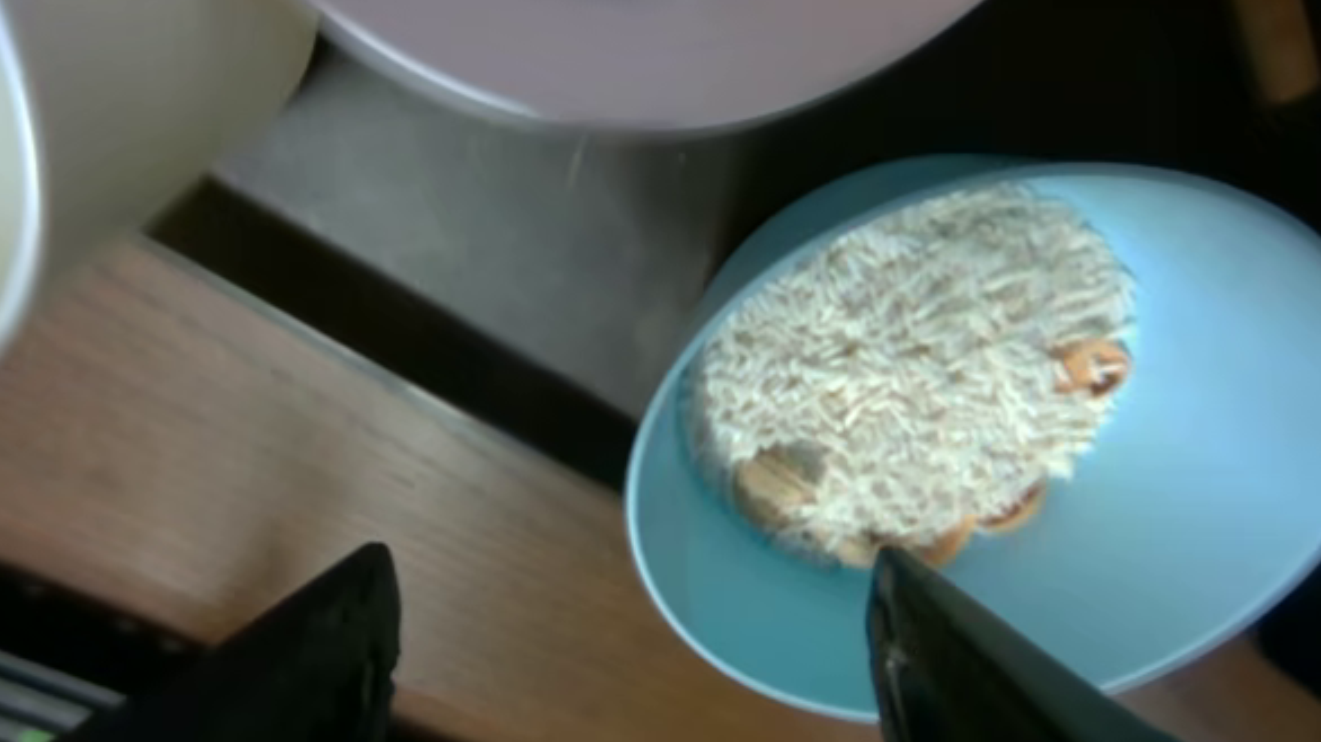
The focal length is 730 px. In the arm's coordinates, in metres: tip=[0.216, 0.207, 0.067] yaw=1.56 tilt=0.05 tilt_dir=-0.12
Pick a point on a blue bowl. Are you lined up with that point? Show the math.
Blue bowl: at (1195, 519)
Going straight down, the gripper lands at: (626, 439)
Gap right in the image ~ 0.106 m
Gap up in the image ~ -0.017 m
Image right, in the arm's axes = (cos(yaw), sin(yaw)) = (cos(1.56), sin(1.56)) = (0.011, 1.000)
Image up, in the arm's axes = (-sin(yaw), cos(yaw)) = (-1.000, 0.011)
Move = gap right * image right + gap up * image up = 0.106 * (0.011, 1.000) + (-0.017) * (-1.000, 0.011) = (0.018, 0.106) m
New position = tip + move = (0.216, 0.207) + (0.018, 0.106) = (0.234, 0.313) m
Length of the move = sqrt(0.018**2 + 0.106**2) = 0.108 m
Lined up (within 0.02 m)? 0.108 >= 0.02, so no
